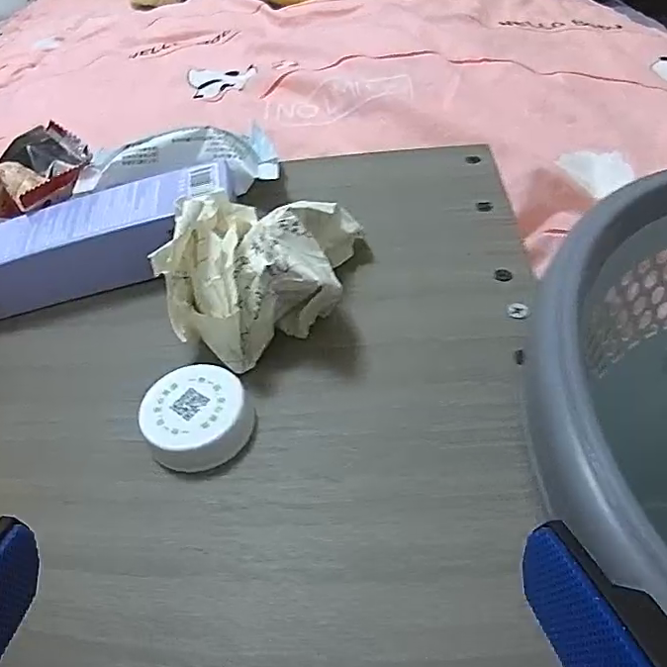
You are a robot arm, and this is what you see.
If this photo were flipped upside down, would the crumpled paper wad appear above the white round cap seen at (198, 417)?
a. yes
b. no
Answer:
b. no
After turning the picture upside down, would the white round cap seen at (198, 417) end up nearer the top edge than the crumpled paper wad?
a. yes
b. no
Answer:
a. yes
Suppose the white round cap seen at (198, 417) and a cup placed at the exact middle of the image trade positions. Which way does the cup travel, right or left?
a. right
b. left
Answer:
b. left
